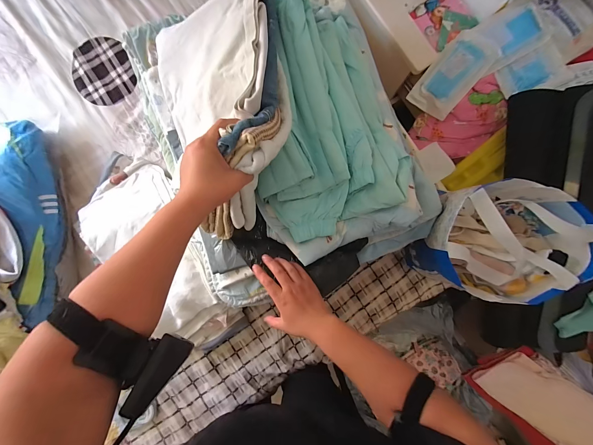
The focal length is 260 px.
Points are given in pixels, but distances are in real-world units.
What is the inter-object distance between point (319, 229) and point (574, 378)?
107.6 cm

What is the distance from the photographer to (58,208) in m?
0.645

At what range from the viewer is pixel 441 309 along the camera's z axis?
2.733 ft

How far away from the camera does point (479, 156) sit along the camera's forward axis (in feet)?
2.413

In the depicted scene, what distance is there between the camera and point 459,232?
0.453 meters

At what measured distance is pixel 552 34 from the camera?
670 millimetres

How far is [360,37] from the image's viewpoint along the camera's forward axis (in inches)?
19.42

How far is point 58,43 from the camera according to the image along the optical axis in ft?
2.335

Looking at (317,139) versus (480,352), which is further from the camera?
(480,352)

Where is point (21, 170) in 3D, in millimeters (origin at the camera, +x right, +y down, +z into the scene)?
(-647, -123, 606)

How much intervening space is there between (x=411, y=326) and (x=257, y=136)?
32.22 inches

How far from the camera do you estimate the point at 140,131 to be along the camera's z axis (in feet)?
2.328

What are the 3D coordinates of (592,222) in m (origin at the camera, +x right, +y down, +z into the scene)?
(0.454, 0.000, 0.397)

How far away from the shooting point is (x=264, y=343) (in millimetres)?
679

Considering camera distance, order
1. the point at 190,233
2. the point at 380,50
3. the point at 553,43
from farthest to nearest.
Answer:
the point at 380,50 → the point at 553,43 → the point at 190,233

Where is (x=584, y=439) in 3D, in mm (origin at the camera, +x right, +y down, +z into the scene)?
(878, 662, 786)

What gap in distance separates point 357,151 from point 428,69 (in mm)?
552

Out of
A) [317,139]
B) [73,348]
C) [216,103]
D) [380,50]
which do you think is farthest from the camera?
[380,50]

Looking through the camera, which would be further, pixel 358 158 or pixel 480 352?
pixel 480 352

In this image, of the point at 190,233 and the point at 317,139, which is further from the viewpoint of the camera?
the point at 317,139

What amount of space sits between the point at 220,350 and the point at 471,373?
85.2 cm

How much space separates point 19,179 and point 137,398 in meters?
0.679

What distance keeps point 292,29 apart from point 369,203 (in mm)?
311
